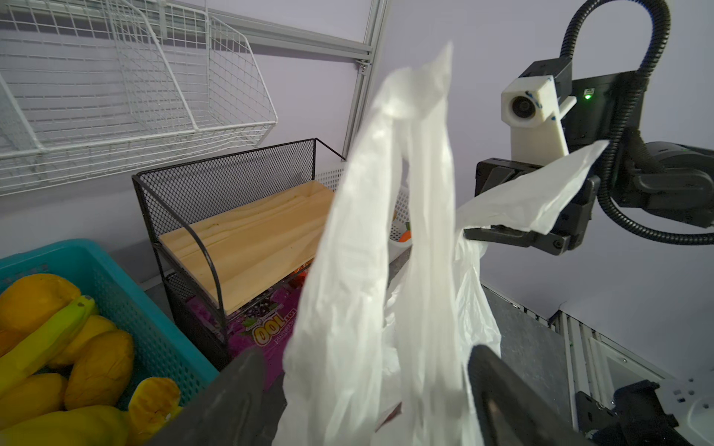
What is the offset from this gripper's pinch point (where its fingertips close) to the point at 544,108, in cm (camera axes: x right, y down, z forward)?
(14.3, -13.2, 10.1)

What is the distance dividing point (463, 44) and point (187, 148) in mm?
617

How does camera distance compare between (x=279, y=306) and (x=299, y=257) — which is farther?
(x=279, y=306)

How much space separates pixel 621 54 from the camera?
1.522 ft

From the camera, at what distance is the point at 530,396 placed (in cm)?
6.8

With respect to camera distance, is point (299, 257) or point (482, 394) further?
point (299, 257)

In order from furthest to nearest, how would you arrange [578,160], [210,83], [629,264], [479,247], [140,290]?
[629,264]
[210,83]
[140,290]
[479,247]
[578,160]

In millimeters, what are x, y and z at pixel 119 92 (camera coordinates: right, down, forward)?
(-314, -154, 324)

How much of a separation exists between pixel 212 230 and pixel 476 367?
0.36 m

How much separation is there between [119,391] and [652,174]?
61.2 cm

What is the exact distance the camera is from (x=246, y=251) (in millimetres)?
340

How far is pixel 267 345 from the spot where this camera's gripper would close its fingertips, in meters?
0.30

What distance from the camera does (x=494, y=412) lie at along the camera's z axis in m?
0.08

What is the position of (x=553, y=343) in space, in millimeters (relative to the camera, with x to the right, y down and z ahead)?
(440, 266, 574)

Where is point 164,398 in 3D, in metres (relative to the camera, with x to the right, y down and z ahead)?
(-0.185, 0.158, 0.235)

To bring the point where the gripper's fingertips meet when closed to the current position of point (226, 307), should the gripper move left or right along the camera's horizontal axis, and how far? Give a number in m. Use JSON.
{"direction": "left", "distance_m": 0.146}

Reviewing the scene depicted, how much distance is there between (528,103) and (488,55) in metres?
0.47

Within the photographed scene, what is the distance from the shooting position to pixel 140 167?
0.26 m

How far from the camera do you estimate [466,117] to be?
2.082ft

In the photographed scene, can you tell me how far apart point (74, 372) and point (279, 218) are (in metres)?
0.28

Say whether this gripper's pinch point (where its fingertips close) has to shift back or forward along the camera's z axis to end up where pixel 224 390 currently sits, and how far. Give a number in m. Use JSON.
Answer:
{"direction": "back", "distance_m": 0.022}

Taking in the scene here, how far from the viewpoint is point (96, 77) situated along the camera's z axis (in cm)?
30.1

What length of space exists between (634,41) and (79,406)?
96.1cm

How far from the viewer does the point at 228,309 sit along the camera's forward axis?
27.0 centimetres

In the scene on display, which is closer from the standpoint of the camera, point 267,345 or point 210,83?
point 267,345

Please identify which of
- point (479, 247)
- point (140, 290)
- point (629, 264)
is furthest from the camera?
point (629, 264)

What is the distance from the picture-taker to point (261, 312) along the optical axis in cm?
37.8
